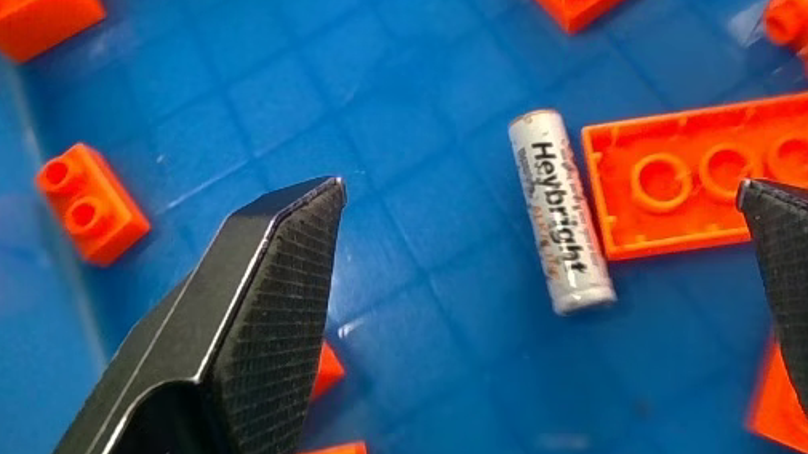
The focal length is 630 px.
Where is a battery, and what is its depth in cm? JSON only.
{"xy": [549, 179], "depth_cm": 13.7}
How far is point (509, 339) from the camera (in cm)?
13.8
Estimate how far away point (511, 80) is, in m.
0.16
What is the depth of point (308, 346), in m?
0.08
